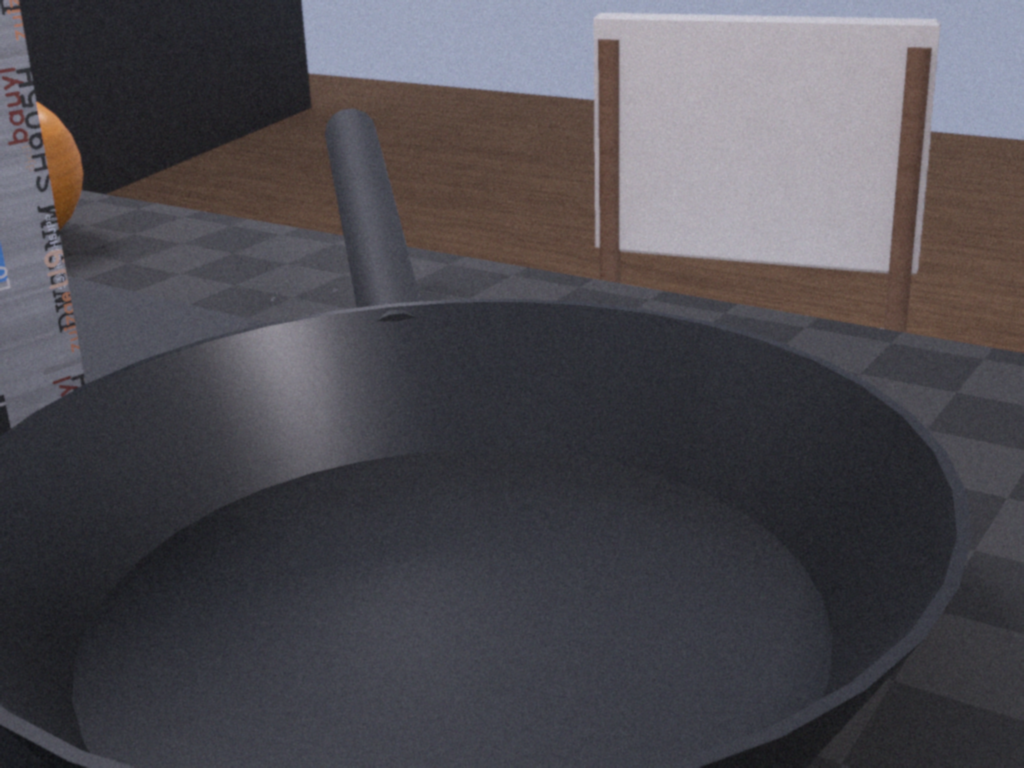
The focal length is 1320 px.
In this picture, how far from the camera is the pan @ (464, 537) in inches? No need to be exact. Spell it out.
fifteen inches

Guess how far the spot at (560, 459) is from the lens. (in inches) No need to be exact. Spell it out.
sixteen inches

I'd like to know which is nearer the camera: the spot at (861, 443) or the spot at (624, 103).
the spot at (861, 443)

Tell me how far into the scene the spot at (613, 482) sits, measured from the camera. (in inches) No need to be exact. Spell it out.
sixteen inches

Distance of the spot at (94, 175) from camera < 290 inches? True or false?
true

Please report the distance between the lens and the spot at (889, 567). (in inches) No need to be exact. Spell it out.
twelve inches

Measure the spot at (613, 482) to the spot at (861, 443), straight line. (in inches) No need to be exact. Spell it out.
three inches

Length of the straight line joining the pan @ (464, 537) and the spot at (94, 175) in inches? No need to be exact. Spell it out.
one hundred sixty-two inches

